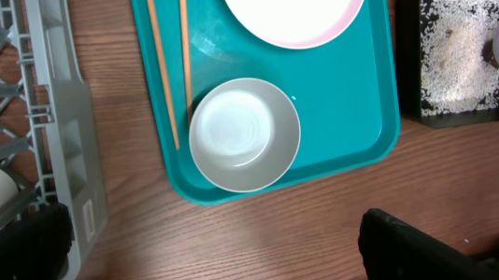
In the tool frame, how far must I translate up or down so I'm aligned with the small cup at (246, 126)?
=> Go 3.9 inches down.
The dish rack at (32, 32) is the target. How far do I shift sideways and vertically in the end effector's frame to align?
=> Move 5.3 inches left and 1.1 inches up.
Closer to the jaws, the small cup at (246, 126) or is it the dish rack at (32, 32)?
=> My pick is the dish rack.
